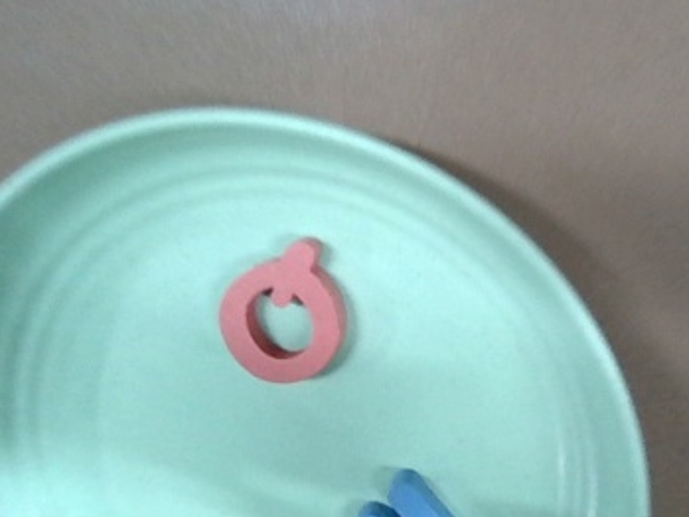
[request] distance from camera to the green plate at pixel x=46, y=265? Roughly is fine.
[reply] Approximately 22 cm.
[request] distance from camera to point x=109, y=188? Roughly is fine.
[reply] Approximately 20 cm.
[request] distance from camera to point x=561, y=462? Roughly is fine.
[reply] Approximately 19 cm.
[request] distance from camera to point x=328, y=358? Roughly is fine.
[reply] Approximately 20 cm.
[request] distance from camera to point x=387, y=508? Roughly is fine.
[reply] Approximately 21 cm.
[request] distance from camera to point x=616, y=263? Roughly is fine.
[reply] Approximately 19 cm.
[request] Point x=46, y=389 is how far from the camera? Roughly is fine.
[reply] The depth is 23 cm.
